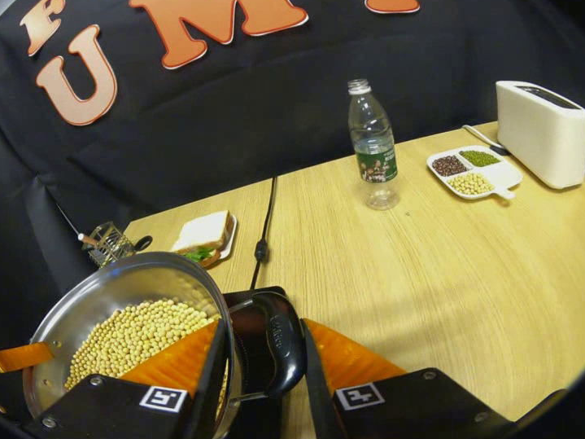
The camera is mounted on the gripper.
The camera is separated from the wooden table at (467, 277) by twenty-six centimetres.
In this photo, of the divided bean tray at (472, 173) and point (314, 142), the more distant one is point (314, 142).
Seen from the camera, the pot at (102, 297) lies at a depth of twenty-one centimetres.
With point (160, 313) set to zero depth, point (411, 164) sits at twenty-nine centimetres.
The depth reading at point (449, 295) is twenty-five centimetres.
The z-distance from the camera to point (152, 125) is fifty-six centimetres.
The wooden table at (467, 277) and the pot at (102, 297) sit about forty-two centimetres from each other.
